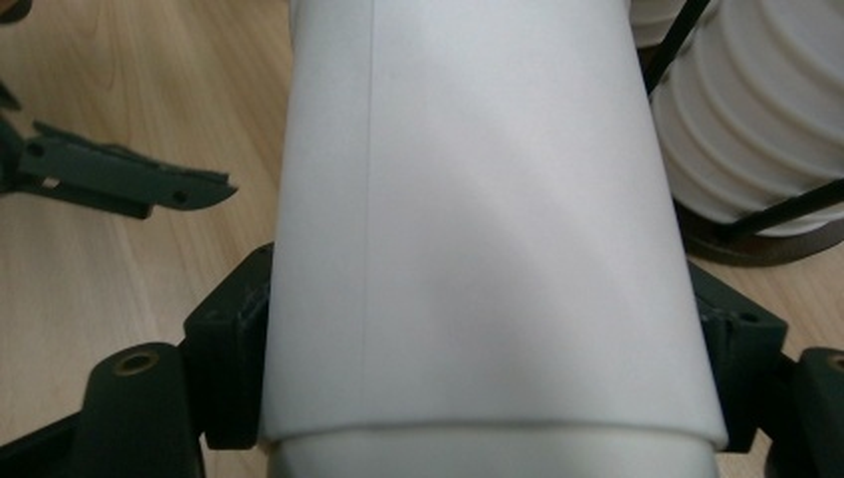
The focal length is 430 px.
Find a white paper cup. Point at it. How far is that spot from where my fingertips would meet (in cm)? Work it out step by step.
Where the fingertips would meet: pixel (455, 263), depth ≈ 11.2 cm
White paper cup: pixel (478, 200), depth ≈ 5.5 cm
Forward = object depth − fingertip depth = 5.5 − 11.2 = -5.7 cm
Right of the fingertips ≈ -0.1 cm
Down from the fingertips ≈ -1.1 cm
Straight-line distance = √(forward² + right² + down²) = √((-5.7)² + (-0.1)² + (-1.1)²) = 5.8 cm
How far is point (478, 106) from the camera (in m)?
0.059
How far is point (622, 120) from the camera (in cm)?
6.4
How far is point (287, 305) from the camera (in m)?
0.061
